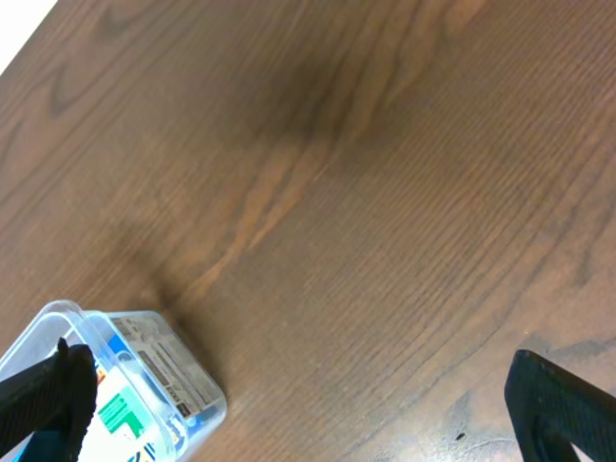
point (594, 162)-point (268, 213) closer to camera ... Point (594, 162).
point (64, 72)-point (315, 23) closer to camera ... Point (315, 23).
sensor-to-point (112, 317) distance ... 30 centimeters.
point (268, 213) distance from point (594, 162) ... 23 centimeters.
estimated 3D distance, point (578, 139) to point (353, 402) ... 23 centimeters.
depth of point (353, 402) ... 30 centimeters.
